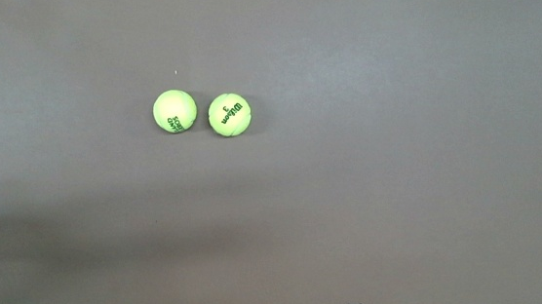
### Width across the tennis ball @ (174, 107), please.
I'd put it at 6.8cm.

